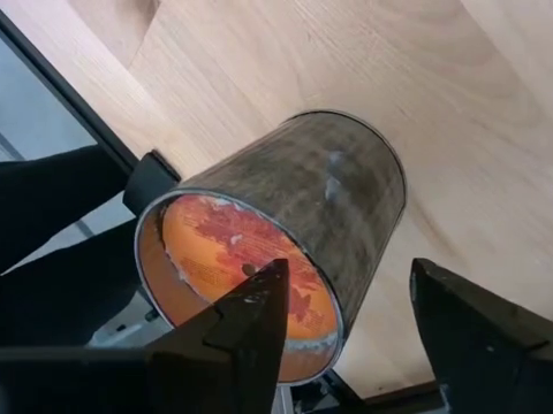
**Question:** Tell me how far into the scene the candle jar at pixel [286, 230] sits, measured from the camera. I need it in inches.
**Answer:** 4.1 inches.

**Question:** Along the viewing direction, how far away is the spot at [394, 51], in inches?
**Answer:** Close to 5.8 inches.

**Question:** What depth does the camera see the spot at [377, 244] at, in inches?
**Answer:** About 5.4 inches from the camera.

